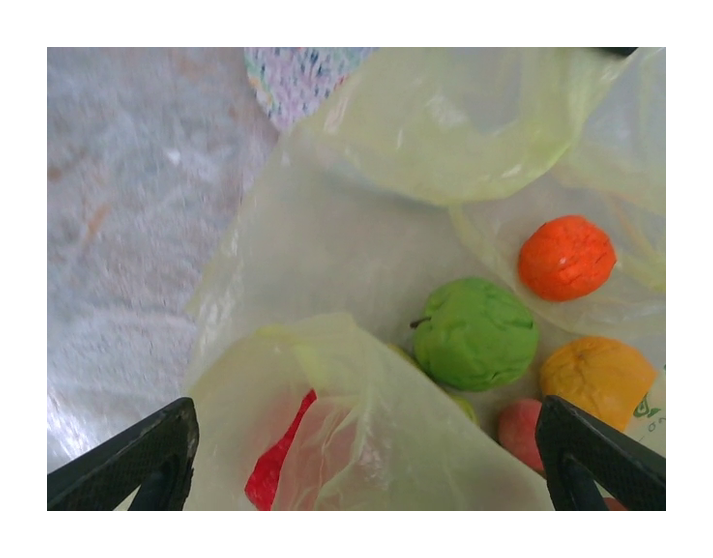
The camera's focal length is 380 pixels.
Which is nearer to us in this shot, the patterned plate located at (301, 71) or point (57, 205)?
Point (57, 205)

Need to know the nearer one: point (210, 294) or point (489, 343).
Point (489, 343)

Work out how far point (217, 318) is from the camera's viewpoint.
Around 24.0 cm

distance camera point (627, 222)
Around 34.5 cm

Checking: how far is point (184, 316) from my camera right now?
Around 23.7 cm

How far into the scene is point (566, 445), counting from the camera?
Around 8.1 cm

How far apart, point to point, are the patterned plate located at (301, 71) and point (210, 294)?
Around 19.4 cm

